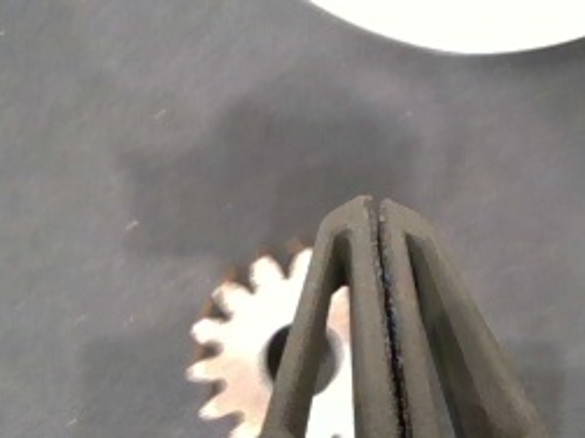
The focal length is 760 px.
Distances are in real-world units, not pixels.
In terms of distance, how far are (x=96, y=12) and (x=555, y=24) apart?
0.312 feet

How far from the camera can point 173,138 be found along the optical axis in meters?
0.161

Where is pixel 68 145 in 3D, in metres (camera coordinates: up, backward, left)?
(0.015, -0.160, 0.047)

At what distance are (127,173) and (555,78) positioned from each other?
3.76 inches

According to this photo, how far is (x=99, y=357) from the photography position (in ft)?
0.540

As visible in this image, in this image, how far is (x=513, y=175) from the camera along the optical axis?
6.61 inches

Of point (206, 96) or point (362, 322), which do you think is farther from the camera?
point (206, 96)

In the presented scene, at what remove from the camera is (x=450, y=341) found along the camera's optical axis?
0.319ft

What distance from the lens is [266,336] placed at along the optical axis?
0.151 metres

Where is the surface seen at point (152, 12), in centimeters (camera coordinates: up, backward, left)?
(4.3, -15.9, 2.9)

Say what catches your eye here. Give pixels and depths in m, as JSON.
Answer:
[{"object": "gear", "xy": [252, 352], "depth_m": 0.151}]

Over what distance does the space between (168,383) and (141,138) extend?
5.4cm

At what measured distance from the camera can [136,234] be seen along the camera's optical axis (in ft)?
0.534

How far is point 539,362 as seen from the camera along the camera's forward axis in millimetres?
173

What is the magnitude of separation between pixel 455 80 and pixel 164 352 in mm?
87

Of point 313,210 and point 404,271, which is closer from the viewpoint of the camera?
point 404,271

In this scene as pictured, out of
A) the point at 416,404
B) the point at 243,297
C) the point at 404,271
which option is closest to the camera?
the point at 416,404

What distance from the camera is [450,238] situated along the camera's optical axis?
0.552 ft
